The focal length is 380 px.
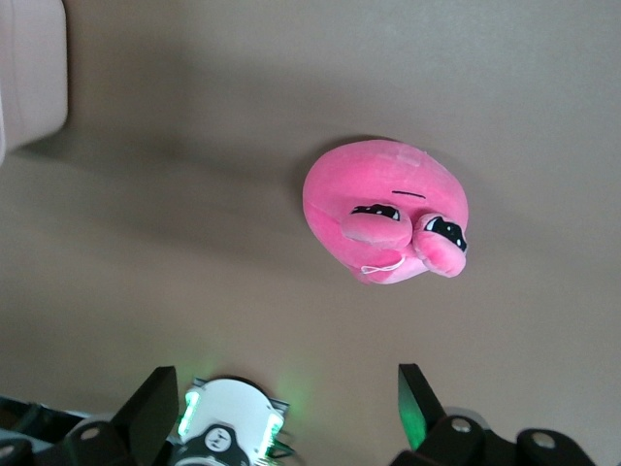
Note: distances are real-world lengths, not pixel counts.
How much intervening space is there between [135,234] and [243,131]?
0.24 metres

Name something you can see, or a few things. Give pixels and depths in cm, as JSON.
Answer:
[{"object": "toy", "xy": [388, 225], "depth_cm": 31.1}]

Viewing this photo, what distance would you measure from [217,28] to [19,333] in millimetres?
684

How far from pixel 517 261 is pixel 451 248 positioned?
238 mm

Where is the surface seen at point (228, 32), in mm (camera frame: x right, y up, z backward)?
(-97, 233, -430)

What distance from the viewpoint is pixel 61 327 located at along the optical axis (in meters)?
0.69

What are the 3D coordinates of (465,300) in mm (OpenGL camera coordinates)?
(221, -95, -543)

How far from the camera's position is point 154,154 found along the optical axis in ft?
1.67

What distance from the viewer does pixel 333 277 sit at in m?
0.56

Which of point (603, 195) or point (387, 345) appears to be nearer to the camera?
point (603, 195)

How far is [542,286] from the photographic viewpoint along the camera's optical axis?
515 mm

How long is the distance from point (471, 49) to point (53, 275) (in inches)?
27.93

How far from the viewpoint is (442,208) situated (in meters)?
0.37

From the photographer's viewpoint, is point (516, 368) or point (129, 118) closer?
point (129, 118)

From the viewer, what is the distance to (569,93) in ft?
1.34

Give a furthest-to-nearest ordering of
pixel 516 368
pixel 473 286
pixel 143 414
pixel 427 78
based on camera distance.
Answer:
pixel 516 368 > pixel 473 286 > pixel 427 78 > pixel 143 414

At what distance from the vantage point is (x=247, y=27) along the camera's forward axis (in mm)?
424

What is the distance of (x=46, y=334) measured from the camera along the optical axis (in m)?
0.70
